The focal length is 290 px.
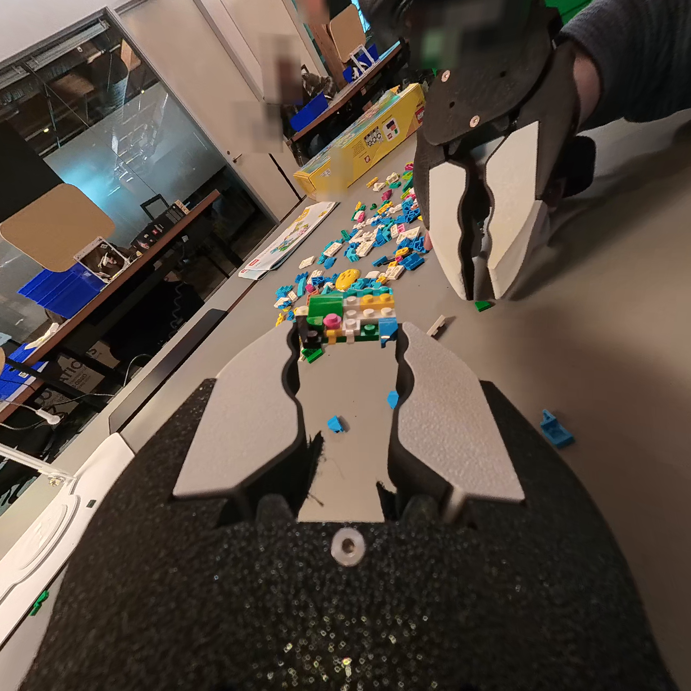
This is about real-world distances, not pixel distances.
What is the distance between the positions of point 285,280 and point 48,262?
141.6 centimetres

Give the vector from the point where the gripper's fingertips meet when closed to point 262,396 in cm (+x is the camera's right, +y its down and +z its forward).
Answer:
(-2.5, 2.4, -5.8)

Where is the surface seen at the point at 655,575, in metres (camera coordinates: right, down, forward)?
(0.096, 0.072, 0.090)

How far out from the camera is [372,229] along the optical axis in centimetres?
38.2

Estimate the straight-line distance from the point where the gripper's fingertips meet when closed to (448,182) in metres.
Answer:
0.125

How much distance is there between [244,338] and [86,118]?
4050mm

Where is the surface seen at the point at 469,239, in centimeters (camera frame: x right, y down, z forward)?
(8.1, -6.9, 19.0)

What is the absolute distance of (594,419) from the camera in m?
0.124

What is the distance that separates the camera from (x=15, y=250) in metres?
2.730

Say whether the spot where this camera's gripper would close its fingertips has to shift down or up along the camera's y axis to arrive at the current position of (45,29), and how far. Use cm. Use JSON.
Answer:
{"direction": "up", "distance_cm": 272.4}

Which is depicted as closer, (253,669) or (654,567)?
(253,669)

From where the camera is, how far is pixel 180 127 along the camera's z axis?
3.297 metres

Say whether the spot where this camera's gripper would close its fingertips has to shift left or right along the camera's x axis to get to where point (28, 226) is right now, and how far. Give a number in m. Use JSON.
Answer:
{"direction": "left", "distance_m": 1.263}

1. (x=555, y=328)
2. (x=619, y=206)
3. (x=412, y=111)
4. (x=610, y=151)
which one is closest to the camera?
(x=555, y=328)

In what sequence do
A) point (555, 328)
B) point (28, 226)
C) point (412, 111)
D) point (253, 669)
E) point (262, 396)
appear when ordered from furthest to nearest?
point (28, 226), point (412, 111), point (555, 328), point (262, 396), point (253, 669)

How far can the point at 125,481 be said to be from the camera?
0.207ft

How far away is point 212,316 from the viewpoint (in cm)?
53.7

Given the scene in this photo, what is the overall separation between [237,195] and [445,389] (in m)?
4.484

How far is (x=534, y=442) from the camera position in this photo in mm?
72

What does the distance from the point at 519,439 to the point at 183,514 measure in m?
0.078

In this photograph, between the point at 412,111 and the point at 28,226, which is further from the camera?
the point at 28,226

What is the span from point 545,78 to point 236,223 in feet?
14.231

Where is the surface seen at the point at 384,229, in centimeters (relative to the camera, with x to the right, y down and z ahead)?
(4.6, -13.8, 34.3)

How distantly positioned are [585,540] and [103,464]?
493 mm

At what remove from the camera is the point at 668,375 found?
0.390ft

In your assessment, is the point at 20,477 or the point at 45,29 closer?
the point at 20,477

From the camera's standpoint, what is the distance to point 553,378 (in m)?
0.143
